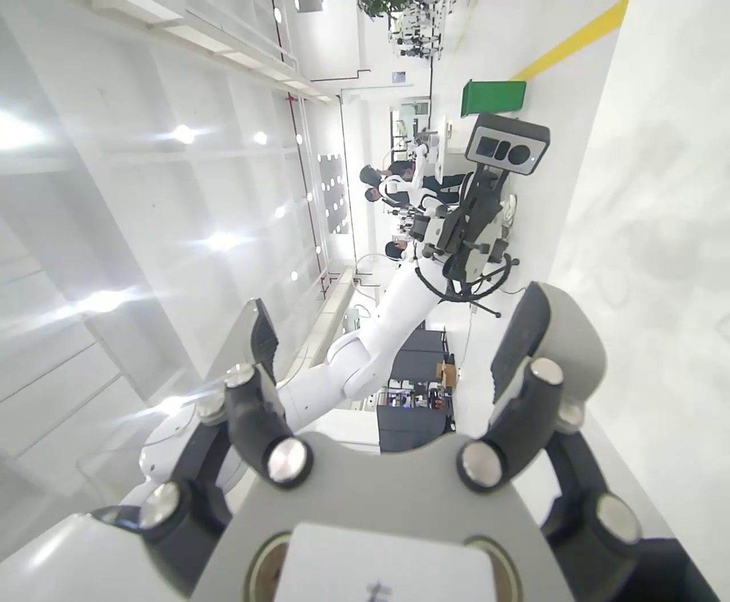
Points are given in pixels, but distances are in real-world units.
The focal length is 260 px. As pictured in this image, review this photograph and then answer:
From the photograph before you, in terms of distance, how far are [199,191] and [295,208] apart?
7.758 ft

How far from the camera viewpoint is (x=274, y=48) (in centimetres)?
530.1

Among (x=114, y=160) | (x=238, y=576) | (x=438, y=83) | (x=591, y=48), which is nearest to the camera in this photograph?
(x=238, y=576)

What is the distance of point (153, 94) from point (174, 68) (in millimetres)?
583

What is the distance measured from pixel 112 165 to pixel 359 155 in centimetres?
478.5

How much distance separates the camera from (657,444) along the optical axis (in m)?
0.226

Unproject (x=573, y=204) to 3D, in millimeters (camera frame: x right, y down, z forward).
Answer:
(269, -111, 367)

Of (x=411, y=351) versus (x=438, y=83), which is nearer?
(x=411, y=351)

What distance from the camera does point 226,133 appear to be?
4481 mm

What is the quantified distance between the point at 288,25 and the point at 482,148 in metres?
7.867

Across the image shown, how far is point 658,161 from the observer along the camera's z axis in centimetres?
24.0

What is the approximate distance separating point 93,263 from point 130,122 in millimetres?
1870

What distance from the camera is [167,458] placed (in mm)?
345

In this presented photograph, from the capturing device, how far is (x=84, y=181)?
9.617 feet

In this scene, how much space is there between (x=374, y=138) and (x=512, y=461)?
736.0cm

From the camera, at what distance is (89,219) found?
3.022m

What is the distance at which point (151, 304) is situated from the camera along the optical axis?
3513 mm

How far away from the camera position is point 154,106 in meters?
3.553

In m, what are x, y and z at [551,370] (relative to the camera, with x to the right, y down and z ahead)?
(0.047, 0.025, 0.072)

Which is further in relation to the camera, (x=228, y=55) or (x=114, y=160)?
(x=228, y=55)

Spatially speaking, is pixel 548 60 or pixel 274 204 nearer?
pixel 548 60

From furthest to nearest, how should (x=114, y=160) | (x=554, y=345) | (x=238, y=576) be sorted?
(x=114, y=160) → (x=554, y=345) → (x=238, y=576)

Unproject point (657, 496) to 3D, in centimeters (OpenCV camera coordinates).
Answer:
(23.8, 18.9, 22.1)
